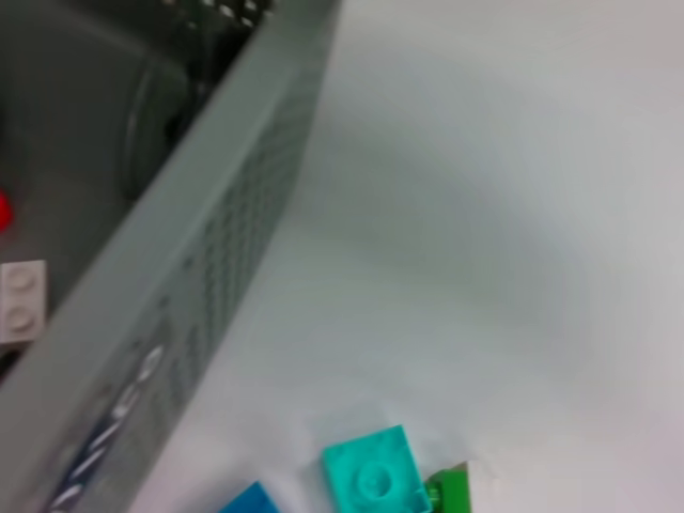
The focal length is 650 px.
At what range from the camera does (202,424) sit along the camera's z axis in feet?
0.794

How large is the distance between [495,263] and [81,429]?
0.702ft

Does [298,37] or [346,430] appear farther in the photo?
[346,430]

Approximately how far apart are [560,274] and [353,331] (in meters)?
0.103

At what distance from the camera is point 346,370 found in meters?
0.260

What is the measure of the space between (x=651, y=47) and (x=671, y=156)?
0.076 m

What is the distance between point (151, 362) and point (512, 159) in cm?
22.9

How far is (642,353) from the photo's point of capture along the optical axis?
288 millimetres

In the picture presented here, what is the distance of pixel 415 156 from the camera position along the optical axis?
0.313 meters

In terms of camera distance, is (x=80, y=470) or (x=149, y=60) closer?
(x=80, y=470)

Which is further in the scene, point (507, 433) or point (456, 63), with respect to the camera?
point (456, 63)

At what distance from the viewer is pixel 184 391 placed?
8.42 inches

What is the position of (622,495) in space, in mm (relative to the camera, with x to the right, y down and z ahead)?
(113, 92, 258)

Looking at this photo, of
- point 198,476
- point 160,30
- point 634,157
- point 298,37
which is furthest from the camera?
point 634,157

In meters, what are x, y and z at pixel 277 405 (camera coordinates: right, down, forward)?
(-0.022, 0.056, 0.250)

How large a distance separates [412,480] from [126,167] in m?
0.171

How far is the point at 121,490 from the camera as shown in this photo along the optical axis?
188 millimetres

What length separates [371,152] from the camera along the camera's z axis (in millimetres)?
310

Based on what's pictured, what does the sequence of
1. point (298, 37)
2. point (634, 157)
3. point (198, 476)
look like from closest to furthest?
point (298, 37), point (198, 476), point (634, 157)

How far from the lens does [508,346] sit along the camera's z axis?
278mm

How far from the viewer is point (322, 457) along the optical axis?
0.244 m

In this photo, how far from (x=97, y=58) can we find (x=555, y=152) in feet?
0.737

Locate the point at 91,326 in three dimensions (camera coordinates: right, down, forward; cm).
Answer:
(-3.5, 1.0, 9.4)
